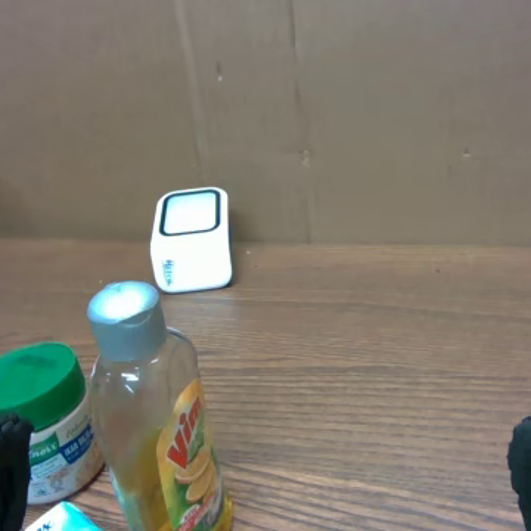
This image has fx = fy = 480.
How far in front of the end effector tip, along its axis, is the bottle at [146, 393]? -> 9.7cm from the fingertips.
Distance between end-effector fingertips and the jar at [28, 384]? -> 25.2cm from the fingertips.
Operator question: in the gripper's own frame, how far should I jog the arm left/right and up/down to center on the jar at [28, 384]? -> Move 15.6cm left and 11.6cm down.
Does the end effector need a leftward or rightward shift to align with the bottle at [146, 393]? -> I'd say left.
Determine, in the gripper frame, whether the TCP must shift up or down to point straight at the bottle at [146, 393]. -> Go down.
